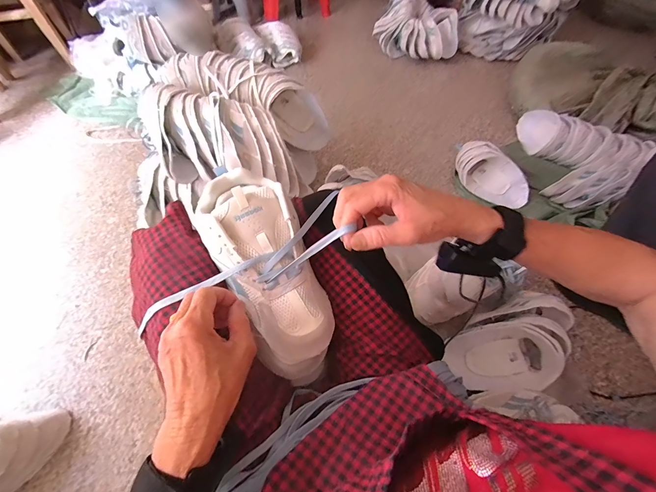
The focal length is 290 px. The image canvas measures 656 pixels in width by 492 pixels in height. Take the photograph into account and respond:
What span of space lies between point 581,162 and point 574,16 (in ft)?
4.568

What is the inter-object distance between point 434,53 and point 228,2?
1.229 meters

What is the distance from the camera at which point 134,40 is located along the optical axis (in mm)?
1030

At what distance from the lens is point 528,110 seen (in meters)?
1.176

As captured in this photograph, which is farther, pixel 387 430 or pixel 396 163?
pixel 396 163

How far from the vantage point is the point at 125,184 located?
1023 millimetres

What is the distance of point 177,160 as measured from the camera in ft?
2.318

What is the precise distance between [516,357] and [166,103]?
0.995 meters

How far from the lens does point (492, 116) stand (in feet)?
4.039

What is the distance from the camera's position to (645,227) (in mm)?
765

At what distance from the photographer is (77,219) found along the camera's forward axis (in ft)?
3.115

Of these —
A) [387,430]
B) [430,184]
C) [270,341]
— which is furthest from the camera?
[430,184]

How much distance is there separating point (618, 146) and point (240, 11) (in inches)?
73.41

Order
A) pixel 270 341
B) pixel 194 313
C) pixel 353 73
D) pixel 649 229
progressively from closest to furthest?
pixel 194 313 < pixel 270 341 < pixel 649 229 < pixel 353 73

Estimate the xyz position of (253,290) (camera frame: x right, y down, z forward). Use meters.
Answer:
(-0.088, 0.053, 0.347)

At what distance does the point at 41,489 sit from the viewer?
22.96 inches

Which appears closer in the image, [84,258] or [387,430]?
[387,430]

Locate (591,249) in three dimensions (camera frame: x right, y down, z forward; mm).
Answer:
(255, 3, 284)

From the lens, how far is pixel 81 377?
69.2 cm

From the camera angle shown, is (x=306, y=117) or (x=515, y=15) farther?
(x=515, y=15)

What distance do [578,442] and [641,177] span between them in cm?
82.4

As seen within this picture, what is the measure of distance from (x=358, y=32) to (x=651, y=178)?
5.809 feet

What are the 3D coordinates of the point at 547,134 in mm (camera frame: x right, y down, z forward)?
(810, -412, 1085)
